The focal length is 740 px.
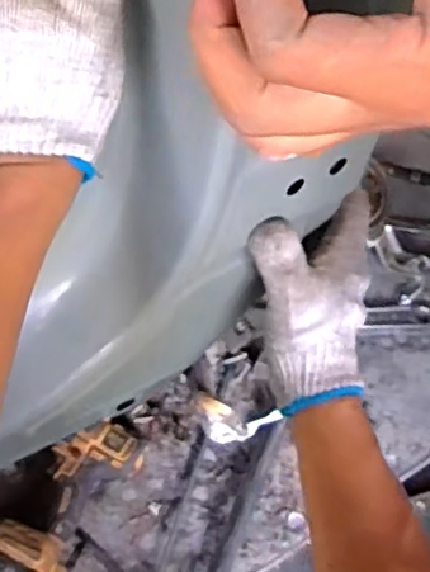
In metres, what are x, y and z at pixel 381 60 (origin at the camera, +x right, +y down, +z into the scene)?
(0.051, -0.070, 0.231)

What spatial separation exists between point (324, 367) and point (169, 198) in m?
0.150

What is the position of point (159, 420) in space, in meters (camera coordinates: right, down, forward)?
(-0.073, 0.175, 0.976)

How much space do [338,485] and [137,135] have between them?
0.762ft

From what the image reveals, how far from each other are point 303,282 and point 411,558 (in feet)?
0.534

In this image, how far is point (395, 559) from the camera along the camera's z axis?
0.409m

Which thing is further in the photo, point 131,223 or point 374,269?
point 374,269

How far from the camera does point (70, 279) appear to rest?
0.446m

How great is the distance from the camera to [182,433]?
38.19 inches

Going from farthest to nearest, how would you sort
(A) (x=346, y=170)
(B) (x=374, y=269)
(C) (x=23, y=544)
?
(B) (x=374, y=269) > (C) (x=23, y=544) > (A) (x=346, y=170)

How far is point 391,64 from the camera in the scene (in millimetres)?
232

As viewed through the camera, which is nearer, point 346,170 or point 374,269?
point 346,170

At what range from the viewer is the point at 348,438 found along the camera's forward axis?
45.1cm

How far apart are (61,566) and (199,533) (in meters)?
0.172

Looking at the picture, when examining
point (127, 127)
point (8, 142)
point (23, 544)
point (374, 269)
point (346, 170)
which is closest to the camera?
point (8, 142)

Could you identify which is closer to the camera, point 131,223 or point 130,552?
point 131,223

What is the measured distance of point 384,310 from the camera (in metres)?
1.095

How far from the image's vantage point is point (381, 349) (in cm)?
105.7

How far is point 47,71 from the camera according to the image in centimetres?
31.0

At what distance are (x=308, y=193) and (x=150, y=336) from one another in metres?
0.132

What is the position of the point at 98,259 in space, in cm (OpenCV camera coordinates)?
(-6.9, -1.6, 44.1)

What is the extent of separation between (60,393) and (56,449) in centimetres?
46.3

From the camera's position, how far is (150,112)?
0.373m
